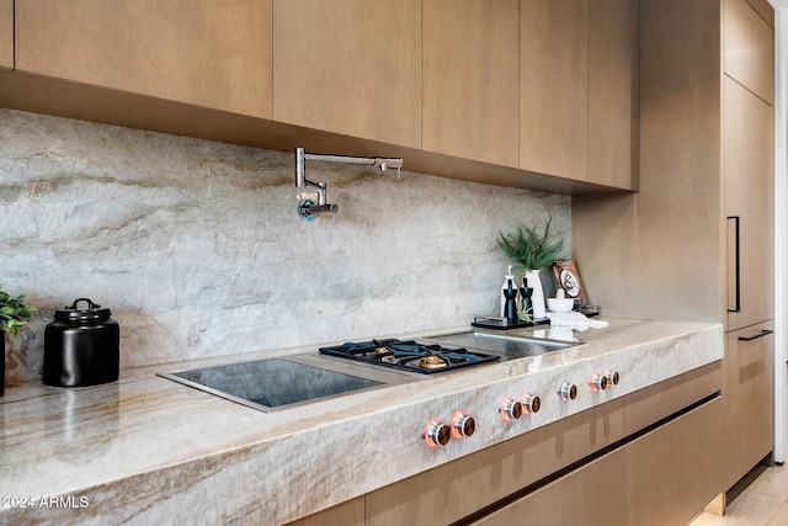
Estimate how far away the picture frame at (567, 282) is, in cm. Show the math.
Edges: (563, 258), (576, 306)
Actual span ≈ 24.3 cm
Apparent span = √((576 - 563)² + (306 - 258)²) = 50 px
Focal length ≈ 570 px
Distance from the camera = focal length × actual span / apparent span = 570 × 24.3 / 50 = 277.0 cm
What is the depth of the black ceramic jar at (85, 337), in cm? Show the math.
Edges: (80, 297), (80, 387)
Actual span ≈ 18.7 cm
Apparent span = 387 - 297 = 90 px
Distance from the camera = focal length × actual span / apparent span = 570 × 18.7 / 90 = 118.4 cm
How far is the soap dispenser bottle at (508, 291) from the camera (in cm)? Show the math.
Edges: (510, 264), (509, 324)
Actual span ≈ 24.6 cm
Apparent span = √((510 - 509)² + (324 - 264)²) = 60 px
Distance from the camera = focal length × actual span / apparent span = 570 × 24.6 / 60 = 233.7 cm
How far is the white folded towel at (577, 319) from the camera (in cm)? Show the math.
Edges: (546, 316), (608, 325)
Actual span ≈ 26.0 cm
Apparent span = √((608 - 546)² + (325 - 316)²) = 63 px
Distance from the camera = focal length × actual span / apparent span = 570 × 26.0 / 63 = 235.2 cm
